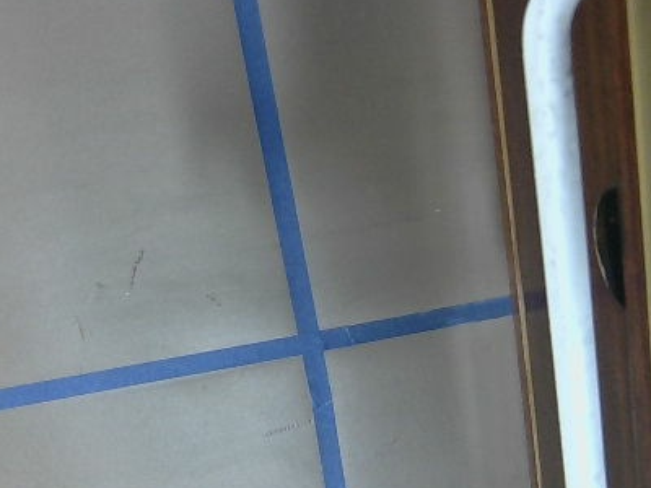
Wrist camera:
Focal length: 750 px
Work out whether the drawer seen at [602, 104] or pixel [31, 199] is the more distant one.
[a] pixel [31, 199] [b] the drawer seen at [602, 104]
a
Tell me the distance from the viewpoint to pixel [568, 18].
[a] 17.5 centimetres [b] 36.7 centimetres [c] 4.0 centimetres [d] 8.4 centimetres
a
How far off is pixel [606, 184] from whoever took this picture?
[a] 13.1 centimetres [b] 21.6 centimetres
b
